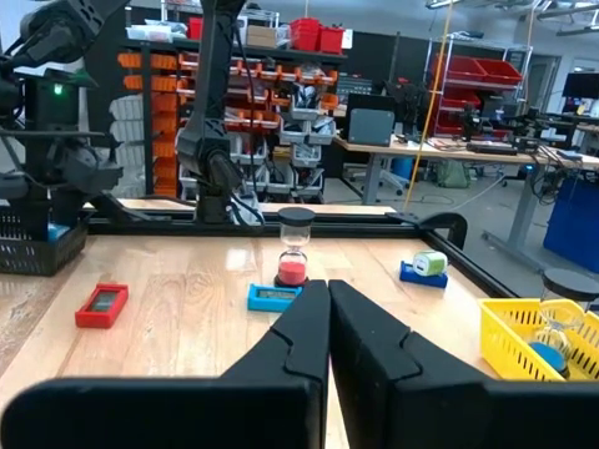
The camera sees the spot at pixel (x=336, y=79) at a depth of 2.045 meters.
From where the picture was taken, the spot at pixel (x=437, y=119) is about 3.285 meters away.
The estimated depth of the spot at pixel (x=43, y=371) from the camera is 0.339 meters.
Seen from the camera, of the spot at pixel (x=318, y=86) and the spot at pixel (x=61, y=263) the further one is the spot at pixel (x=318, y=86).
The estimated distance from the spot at pixel (x=471, y=304) to the spot at pixel (x=61, y=263) is 0.520 meters.
Measured from the camera, the spot at pixel (x=471, y=304) is 0.518 meters away.
